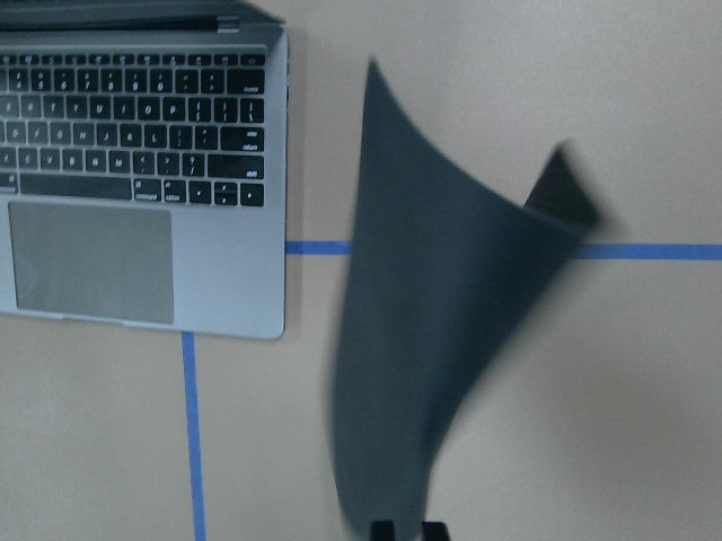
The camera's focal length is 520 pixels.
the surface at <612, 223> depth (from camera) ... 0.329 m.
measured depth of the surface at <652, 500> ... 0.353 m.
far object the surface at <507, 154> vs the surface at <159, 437> ... The surface at <159, 437>.
the surface at <159, 437> distance from the surface at <43, 74> ... 0.289 m.
3D distance between the surface at <612, 223> and the surface at <652, 500> ... 0.193 m.
